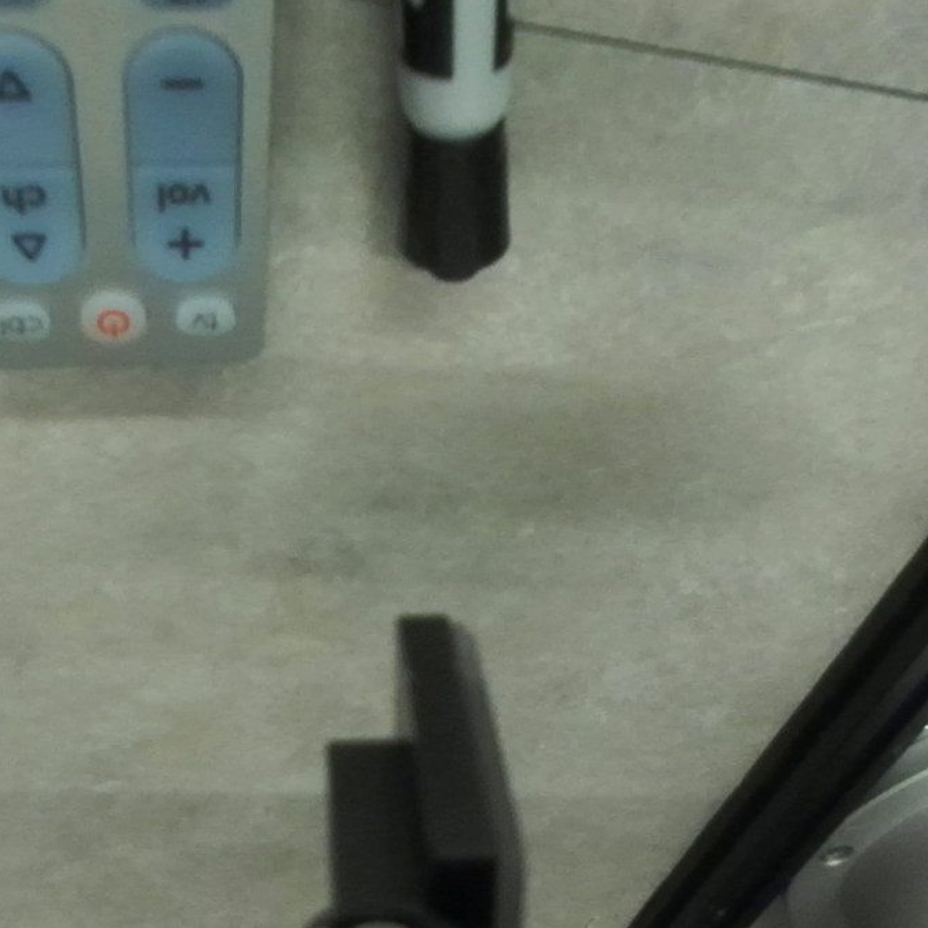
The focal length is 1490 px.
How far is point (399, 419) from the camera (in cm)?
27.9
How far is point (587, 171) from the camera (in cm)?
24.2
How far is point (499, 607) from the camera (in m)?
0.326
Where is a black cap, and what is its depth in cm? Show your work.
Position in the image: (456, 168)
Endpoints: (453, 141), (456, 280)
Apparent size = √((456 - 453)² + (280 - 141)²) = 139 px
Real size ≈ 2.2 cm
Distance from the camera = focal length · real size / apparent size = 1490 · 2.2 / 139 = 23.6 cm
